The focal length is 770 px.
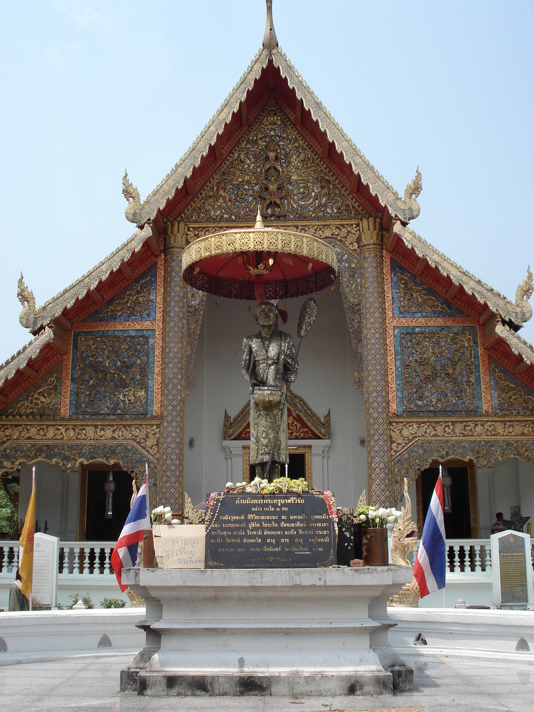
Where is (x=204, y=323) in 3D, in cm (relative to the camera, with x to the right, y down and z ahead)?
(-99, -53, 1229)

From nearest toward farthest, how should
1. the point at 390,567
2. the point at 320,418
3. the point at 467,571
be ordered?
the point at 390,567, the point at 467,571, the point at 320,418

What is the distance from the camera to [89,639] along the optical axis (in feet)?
20.1

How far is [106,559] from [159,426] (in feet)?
5.81

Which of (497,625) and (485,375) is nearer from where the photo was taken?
(497,625)

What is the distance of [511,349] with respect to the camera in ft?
31.1

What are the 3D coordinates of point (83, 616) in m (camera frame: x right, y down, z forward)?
(-1.46, 2.07, 6.12)

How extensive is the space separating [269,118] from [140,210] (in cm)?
242

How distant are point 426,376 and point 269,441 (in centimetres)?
430

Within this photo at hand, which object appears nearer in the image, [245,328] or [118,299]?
[118,299]

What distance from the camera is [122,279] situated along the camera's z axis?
1024 centimetres

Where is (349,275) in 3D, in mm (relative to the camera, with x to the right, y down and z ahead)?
(1129, -1104, 10469)

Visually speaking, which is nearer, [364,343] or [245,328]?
[364,343]

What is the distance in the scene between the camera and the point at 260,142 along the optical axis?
35.5ft

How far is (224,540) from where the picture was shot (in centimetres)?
486

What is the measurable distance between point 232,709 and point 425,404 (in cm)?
640

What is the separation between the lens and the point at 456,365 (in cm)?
1003

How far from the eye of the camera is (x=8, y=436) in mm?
9875

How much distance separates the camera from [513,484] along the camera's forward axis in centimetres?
1170

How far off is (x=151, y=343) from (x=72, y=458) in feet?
5.90

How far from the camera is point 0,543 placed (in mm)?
9570

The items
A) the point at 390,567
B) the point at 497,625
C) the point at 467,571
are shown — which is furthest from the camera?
the point at 467,571

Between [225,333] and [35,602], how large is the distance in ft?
17.3
